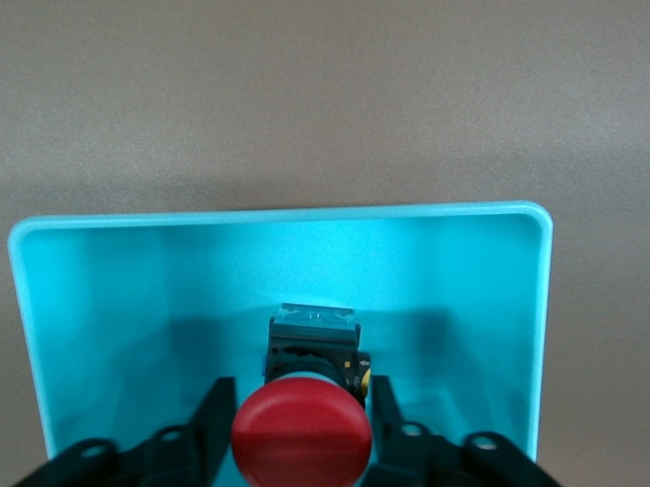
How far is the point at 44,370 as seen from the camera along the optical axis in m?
0.111

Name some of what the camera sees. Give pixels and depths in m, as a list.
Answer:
- red button (301, 445): 0.107 m
- cyan tray (121, 304): 0.147 m

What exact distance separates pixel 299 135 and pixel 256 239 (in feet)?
0.162

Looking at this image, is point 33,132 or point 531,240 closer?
point 531,240

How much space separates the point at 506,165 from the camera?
169 millimetres

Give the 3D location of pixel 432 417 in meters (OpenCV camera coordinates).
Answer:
(0.050, 0.082, 0.188)

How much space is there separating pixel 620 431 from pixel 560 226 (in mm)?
109

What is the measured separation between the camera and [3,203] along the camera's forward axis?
0.572ft

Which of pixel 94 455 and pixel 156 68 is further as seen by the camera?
pixel 156 68

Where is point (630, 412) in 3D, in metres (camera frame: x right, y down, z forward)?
(0.146, 0.080, 0.189)

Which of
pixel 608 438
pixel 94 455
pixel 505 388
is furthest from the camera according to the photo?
pixel 608 438

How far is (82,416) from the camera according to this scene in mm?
125

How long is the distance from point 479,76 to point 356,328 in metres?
0.116

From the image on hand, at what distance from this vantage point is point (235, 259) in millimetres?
177

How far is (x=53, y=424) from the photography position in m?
0.113

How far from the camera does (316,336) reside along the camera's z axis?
0.499 ft

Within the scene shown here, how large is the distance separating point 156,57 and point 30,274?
104 mm

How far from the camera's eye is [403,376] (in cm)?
18.7
